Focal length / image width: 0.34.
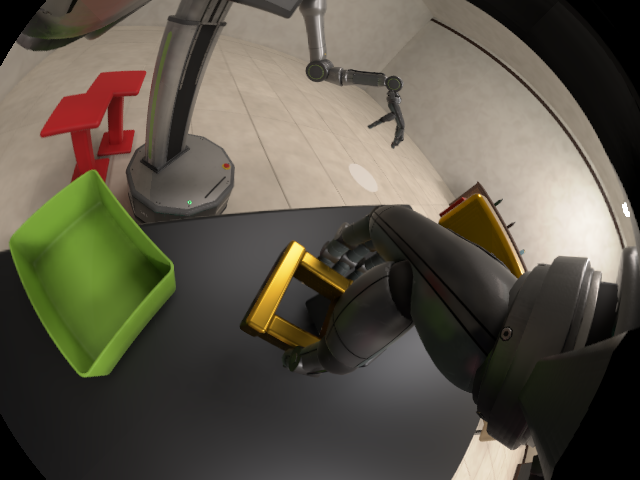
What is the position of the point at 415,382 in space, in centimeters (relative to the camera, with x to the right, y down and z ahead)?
(23.0, 34.3, 41.6)

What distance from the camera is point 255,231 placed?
1.311 ft

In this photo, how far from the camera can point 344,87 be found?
5.096m

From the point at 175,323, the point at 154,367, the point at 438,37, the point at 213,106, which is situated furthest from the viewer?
the point at 438,37

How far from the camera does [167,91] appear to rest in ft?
1.698

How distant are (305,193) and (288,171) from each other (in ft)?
0.801

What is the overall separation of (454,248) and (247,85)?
3077 millimetres

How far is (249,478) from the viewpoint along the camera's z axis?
0.539 ft

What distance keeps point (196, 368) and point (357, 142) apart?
3.251 metres

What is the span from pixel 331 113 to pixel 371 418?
3.661m

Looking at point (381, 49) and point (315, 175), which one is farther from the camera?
point (381, 49)

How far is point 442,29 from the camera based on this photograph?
3943 millimetres

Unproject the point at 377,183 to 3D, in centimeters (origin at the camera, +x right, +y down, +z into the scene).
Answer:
(70.3, -69.1, 256.1)

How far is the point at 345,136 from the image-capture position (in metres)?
2.838

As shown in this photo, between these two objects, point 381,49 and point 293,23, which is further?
point 381,49

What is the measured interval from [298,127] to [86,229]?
239.1 centimetres

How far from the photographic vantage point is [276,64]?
11.009 feet

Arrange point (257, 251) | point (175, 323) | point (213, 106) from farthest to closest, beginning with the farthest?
point (213, 106) > point (257, 251) > point (175, 323)

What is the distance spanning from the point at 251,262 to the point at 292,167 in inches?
61.70

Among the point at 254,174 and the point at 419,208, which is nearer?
the point at 254,174

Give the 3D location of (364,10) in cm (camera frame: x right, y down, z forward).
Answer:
(125.0, -644.7, 362.8)

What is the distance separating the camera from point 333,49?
4771 mm

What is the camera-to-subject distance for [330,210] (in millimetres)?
556
